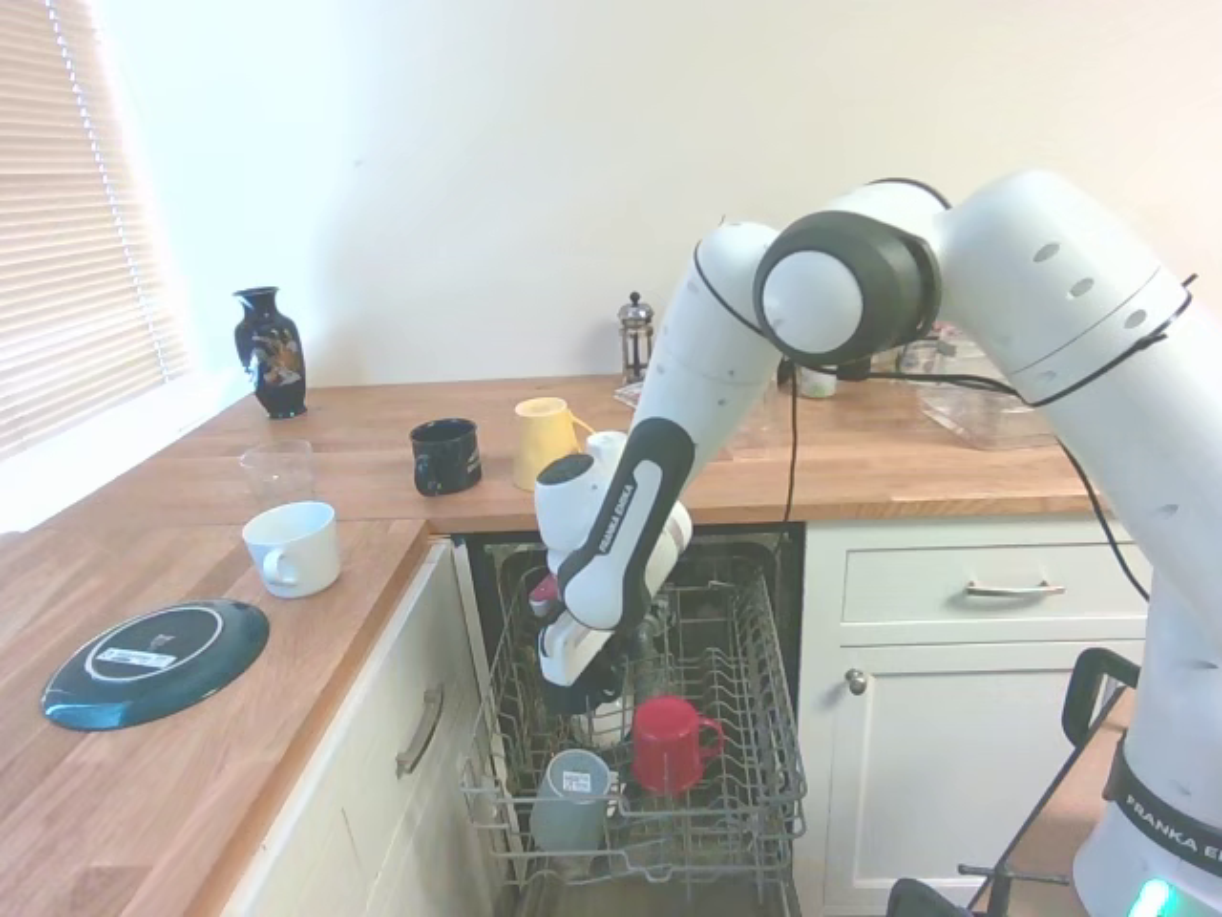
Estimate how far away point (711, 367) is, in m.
0.655
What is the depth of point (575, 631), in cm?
89.4
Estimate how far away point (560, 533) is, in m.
0.849
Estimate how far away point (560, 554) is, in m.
0.868
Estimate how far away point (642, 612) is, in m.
0.757
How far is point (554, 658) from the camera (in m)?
0.884
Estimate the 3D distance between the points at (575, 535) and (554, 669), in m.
0.169
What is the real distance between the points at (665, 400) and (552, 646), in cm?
35.7
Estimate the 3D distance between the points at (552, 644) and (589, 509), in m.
0.170
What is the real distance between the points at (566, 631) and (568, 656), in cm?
3.1
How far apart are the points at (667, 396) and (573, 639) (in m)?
0.357
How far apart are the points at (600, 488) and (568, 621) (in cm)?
17.7
